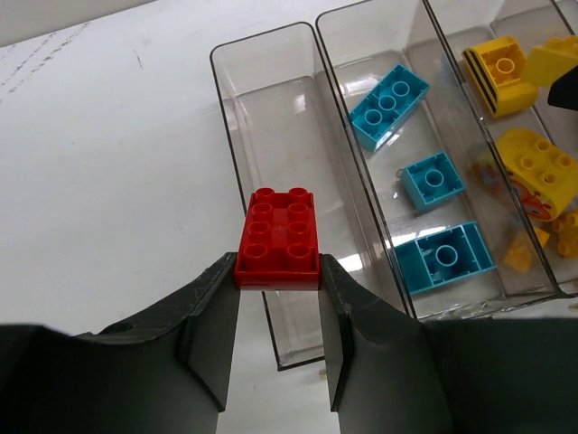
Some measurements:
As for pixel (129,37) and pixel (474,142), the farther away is pixel (129,37).
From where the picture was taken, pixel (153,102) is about 12.6 inches away.
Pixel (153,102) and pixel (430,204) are 10.0 inches apart.
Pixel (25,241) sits 11.7 inches from the camera.
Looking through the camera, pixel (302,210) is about 6.4 inches away.
